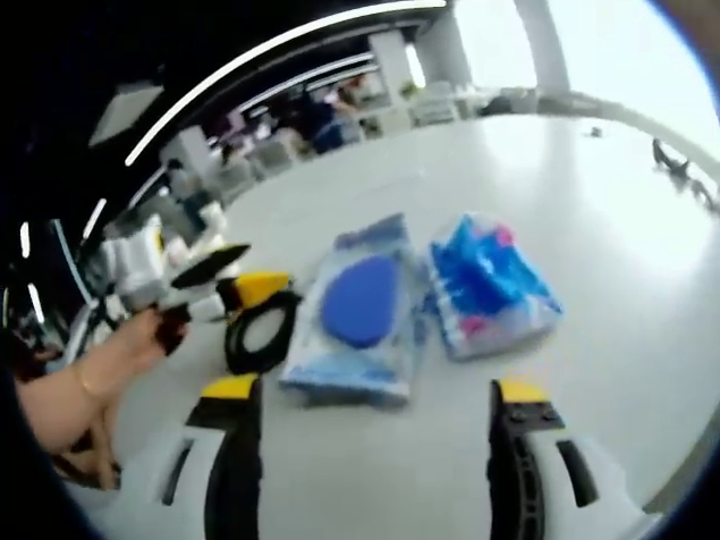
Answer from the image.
Q: Point (421,103) closer than 4000 mm to the lens?
A: yes
Q: In three-dimensional space, how far apart are point (416,315) and point (413,365)?
A: 48 mm
Q: Please report the distance between the lens and point (416,315).
A: 201 mm
Q: So how far away from us is point (517,242) in this picture?
A: 231 mm
Q: 200 mm: is point (413,365) farther than that from the camera?
A: no
